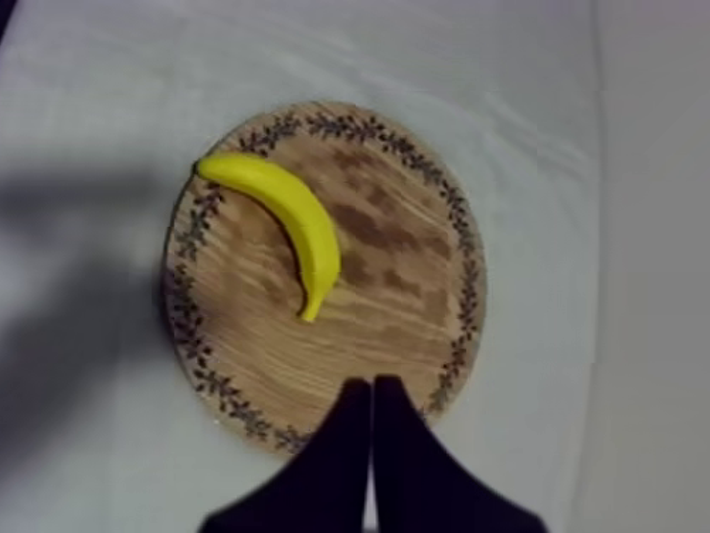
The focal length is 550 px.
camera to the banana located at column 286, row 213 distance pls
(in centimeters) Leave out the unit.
40

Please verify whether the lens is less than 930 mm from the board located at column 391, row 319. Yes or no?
Yes.

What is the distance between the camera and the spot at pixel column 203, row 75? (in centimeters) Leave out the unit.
40

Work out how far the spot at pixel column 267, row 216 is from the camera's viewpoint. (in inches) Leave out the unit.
17

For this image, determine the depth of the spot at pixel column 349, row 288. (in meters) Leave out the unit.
0.46

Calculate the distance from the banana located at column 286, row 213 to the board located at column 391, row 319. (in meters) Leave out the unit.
0.14

